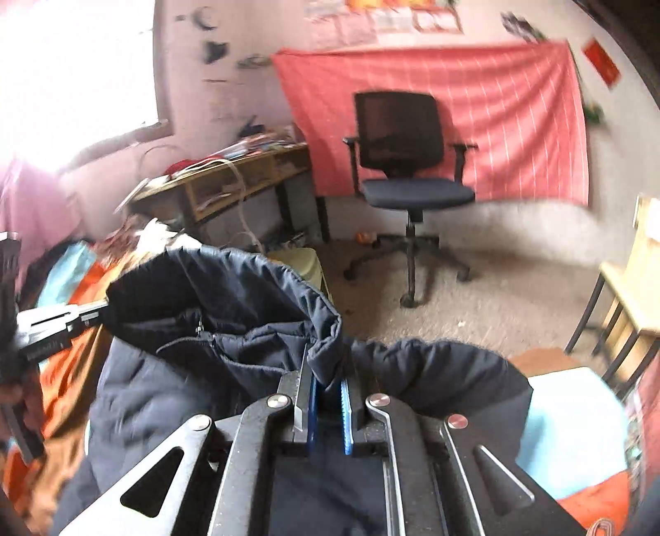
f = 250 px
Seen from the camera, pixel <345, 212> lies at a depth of 165 cm.
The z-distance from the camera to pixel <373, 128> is 107 cm.
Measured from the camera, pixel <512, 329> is 89 cm away.
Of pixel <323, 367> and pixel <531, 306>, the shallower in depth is pixel <323, 367>.
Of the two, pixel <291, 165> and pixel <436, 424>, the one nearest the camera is pixel <436, 424>.
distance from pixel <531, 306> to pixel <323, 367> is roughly 135 cm
